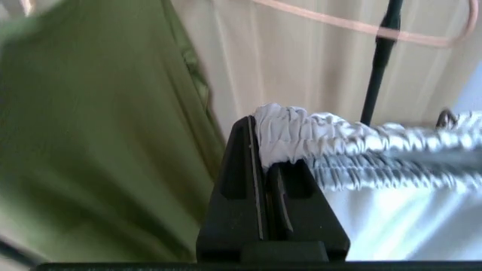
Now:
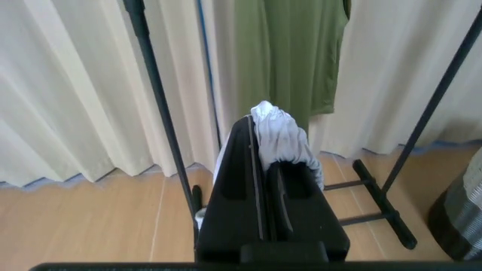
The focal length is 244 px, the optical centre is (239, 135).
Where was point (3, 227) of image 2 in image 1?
out of view
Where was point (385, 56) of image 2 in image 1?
[303, 96]
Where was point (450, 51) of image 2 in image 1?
[366, 73]
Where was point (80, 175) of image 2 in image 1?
out of view
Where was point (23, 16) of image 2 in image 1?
out of view
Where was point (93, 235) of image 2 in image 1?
out of view
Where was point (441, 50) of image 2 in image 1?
[357, 76]
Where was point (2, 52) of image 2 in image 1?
out of view
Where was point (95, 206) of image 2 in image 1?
out of view
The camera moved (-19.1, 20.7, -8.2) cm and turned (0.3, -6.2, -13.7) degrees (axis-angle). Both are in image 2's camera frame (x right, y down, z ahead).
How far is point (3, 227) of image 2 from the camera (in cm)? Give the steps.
In image 1: out of view, so can't triangulate
Depth by eye ≈ 97.7 cm
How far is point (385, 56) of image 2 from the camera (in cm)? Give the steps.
In image 1: (303, 96)
Lens distortion: small
Without the rotation = (303, 96) rotated by (-0.3, 6.2, 13.7) degrees = (340, 116)
Shift in y = 116 - 56 = 60 px
Pixels from centre = 116 - 135 = -19 px
Depth = (focal length × move down - pixels from centre × move ahead) / shift = (244 × 20.7 - (-19) × (-8.2)) / 60 = (5050.8 - 155.8) / 60 = 4895 / 60 = 81.6 cm
